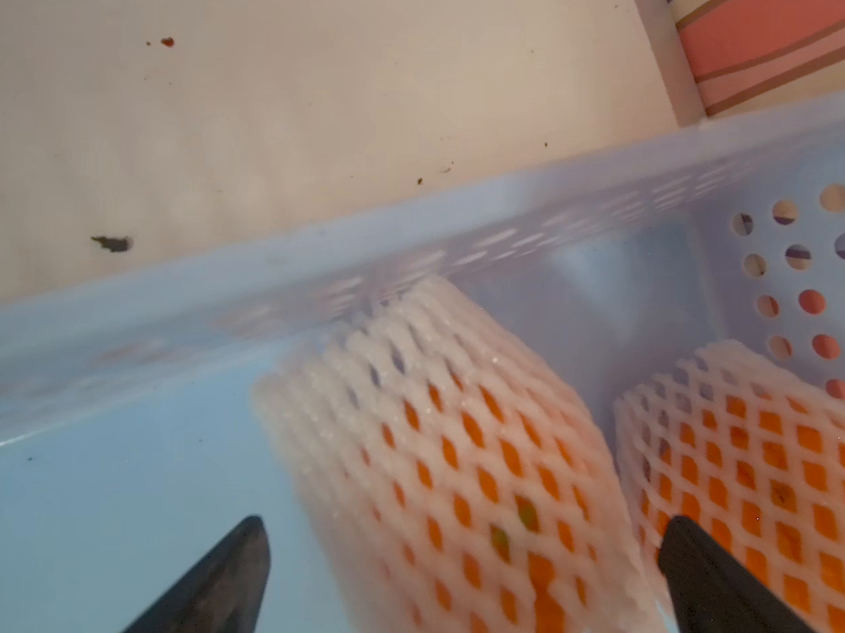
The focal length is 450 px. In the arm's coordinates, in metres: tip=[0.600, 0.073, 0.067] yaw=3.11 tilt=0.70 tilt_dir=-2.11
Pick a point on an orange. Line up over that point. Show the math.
Orange: pixel (546, 589)
Where the gripper would land: (465, 543)
Gap right in the image ≈ 0.009 m
Gap up in the image ≈ -0.003 m
Image right, in the arm's axes = (cos(yaw), sin(yaw)) = (cos(3.11), sin(3.11)) = (-1.000, 0.032)
Image up, in the arm's axes = (-sin(yaw), cos(yaw)) = (-0.032, -1.000)
Move = gap right × image right + gap up × image up = 0.009 × (-1.000, 0.032) + (-0.003) × (-0.032, -1.000) = (-0.009, 0.003) m
Goal = tip + move = (0.600, 0.073) + (-0.009, 0.003) = (0.591, 0.076) m
Distance to move = √((-0.009)² + 0.003²) = 0.009 m
Lined up before the move (within 0.02 m)? 0.009 < 0.02, so yes
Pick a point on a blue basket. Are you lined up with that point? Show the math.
Blue basket: pixel (99, 341)
Where the gripper would land: (465, 543)
Gap right in the image ≈ -0.057 m
Gap up in the image ≈ 0.039 m
Image right, in the arm's axes = (cos(yaw), sin(yaw)) = (cos(3.11), sin(3.11)) = (-1.000, 0.032)
Image up, in the arm's axes = (-sin(yaw), cos(yaw)) = (-0.032, -1.000)
Move = gap right × image right + gap up × image up = -0.057 × (-1.000, 0.032) + 0.039 × (-0.032, -1.000) = (0.056, -0.041) m
Goal = tip + move = (0.600, 0.073) + (0.056, -0.041) = (0.656, 0.032) m
Distance to move = √(0.056² + (-0.041)²) = 0.069 m
Lined up (within 0.02 m)? 0.069 ≥ 0.02, so no
